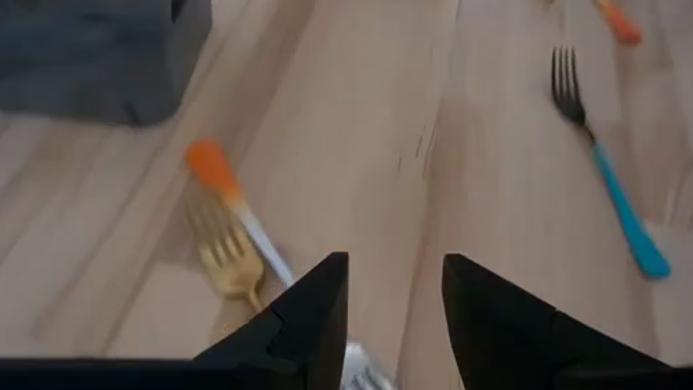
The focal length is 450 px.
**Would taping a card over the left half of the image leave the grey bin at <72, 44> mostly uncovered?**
no

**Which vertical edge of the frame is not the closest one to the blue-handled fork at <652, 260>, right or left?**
left

